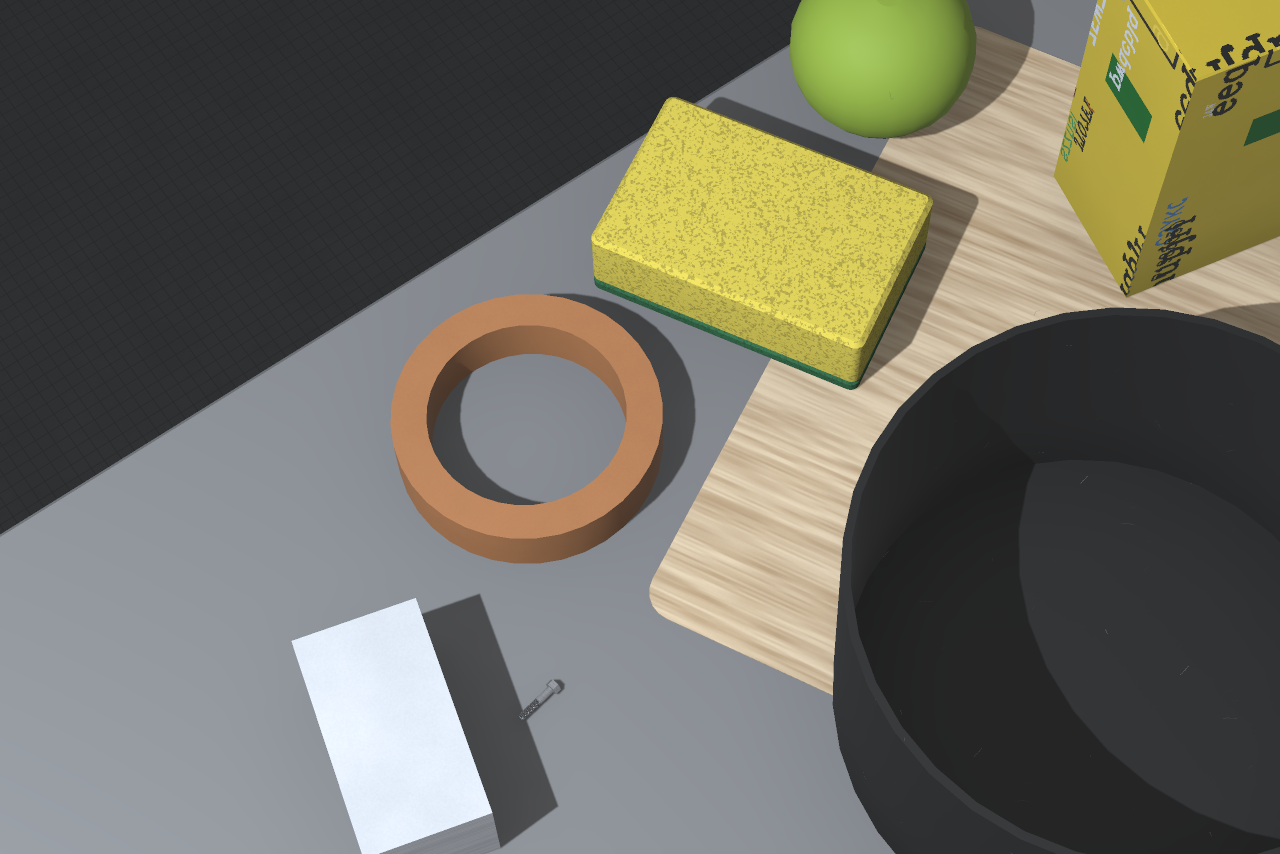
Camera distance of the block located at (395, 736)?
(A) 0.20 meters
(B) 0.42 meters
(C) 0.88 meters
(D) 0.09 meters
C
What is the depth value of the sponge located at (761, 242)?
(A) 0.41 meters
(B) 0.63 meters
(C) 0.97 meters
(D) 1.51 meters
C
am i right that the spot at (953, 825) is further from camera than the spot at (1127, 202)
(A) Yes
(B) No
B
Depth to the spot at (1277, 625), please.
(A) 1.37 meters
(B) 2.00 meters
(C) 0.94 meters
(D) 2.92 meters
C
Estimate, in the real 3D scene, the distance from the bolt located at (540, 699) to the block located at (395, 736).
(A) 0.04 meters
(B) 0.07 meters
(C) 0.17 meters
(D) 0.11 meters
B
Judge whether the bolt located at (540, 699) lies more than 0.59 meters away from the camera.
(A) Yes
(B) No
A
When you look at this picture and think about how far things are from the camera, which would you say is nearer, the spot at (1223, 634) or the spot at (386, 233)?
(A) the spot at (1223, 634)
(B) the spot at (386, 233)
A
